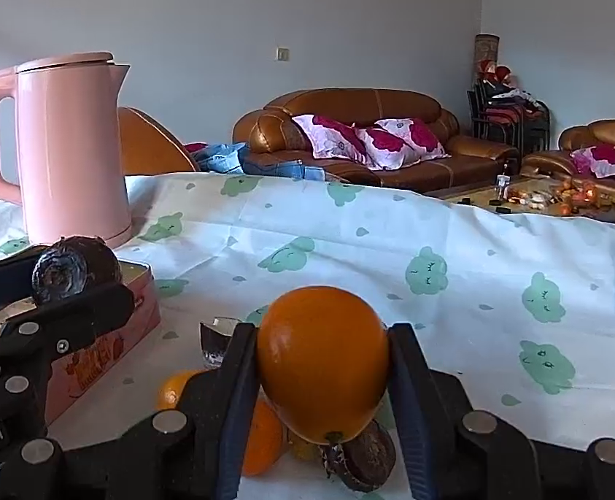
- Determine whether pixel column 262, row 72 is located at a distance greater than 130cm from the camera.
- yes
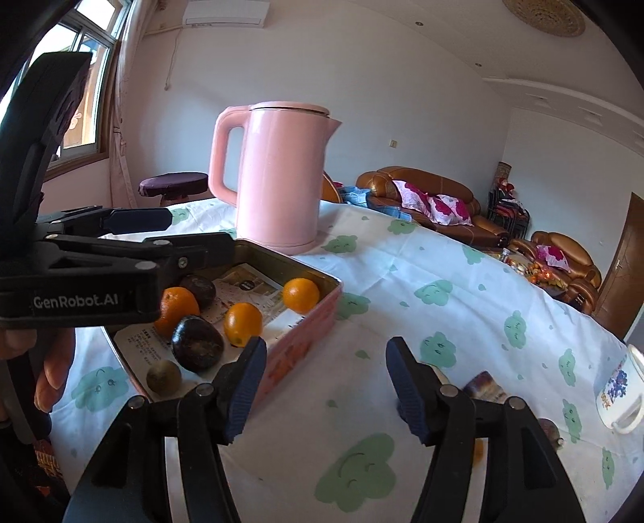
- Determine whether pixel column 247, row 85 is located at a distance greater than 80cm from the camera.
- yes
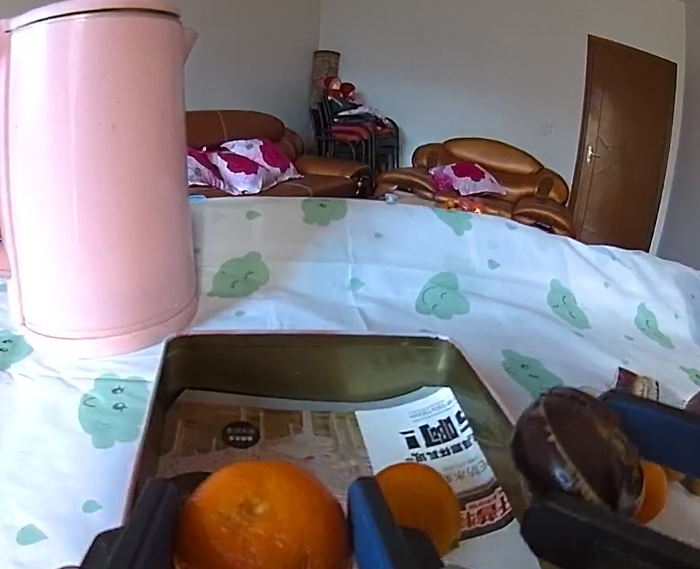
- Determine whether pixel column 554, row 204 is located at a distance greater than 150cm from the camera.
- yes
